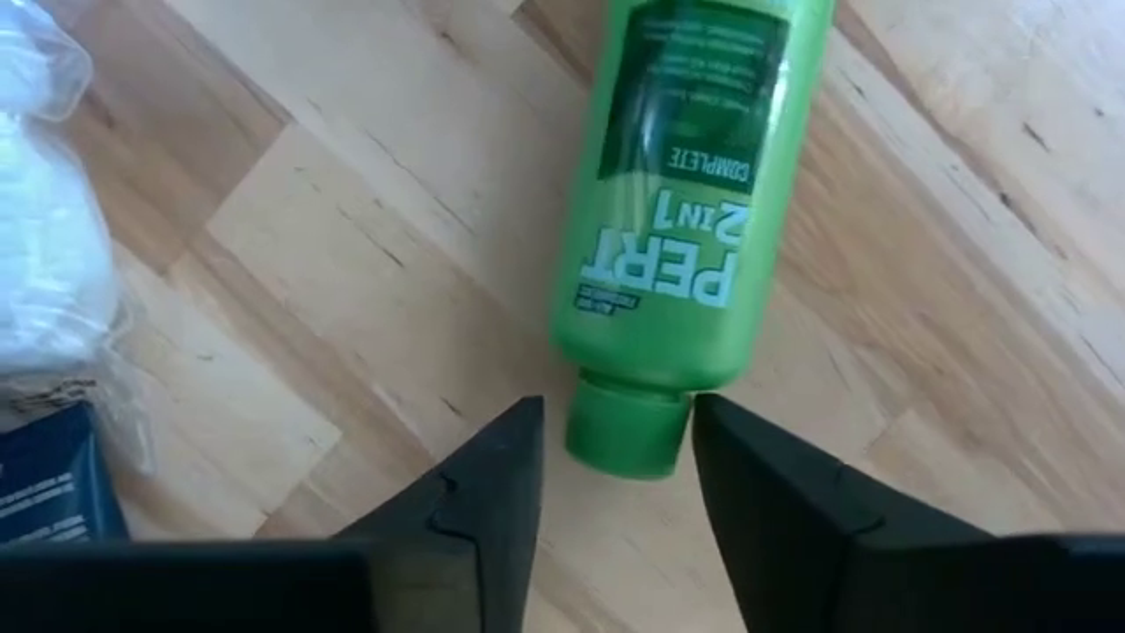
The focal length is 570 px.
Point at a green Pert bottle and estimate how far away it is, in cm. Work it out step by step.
Location: (709, 71)
Edge pixels: (573, 208), (776, 248)
Span in the image = sqrt((776 - 573)^2 + (248 - 208)^2) = 207 px
Physical span: about 3.6 cm
Depth = focal length * physical span / span in the image = 570 * 3.6 / 207 = 9.9 cm
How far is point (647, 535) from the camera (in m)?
0.126
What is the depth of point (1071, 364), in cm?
12.4
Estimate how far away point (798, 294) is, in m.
0.121
